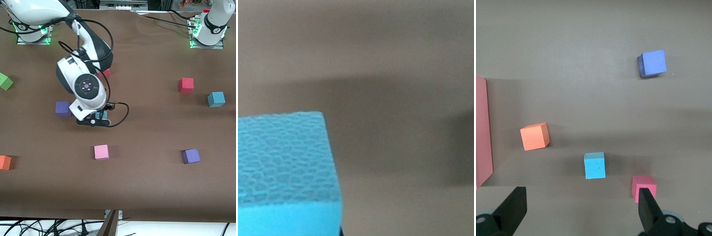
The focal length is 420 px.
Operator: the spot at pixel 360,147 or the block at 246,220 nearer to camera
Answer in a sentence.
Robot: Of the spot at pixel 360,147 and the block at 246,220, the one in front from the camera's view is the block at 246,220.
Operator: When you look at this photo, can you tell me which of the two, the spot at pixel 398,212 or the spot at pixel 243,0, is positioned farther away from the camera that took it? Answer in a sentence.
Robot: Between the spot at pixel 398,212 and the spot at pixel 243,0, the object deeper in the scene is the spot at pixel 398,212.
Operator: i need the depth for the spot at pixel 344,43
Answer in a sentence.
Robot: In camera coordinates, the spot at pixel 344,43 has a depth of 11.8 in.
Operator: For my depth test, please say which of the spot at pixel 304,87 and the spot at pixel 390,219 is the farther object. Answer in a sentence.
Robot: Comparing the spot at pixel 304,87 with the spot at pixel 390,219, the object at greater depth is the spot at pixel 390,219.
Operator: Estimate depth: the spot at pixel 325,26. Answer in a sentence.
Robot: The estimated depth of the spot at pixel 325,26 from the camera is 11.5 in.
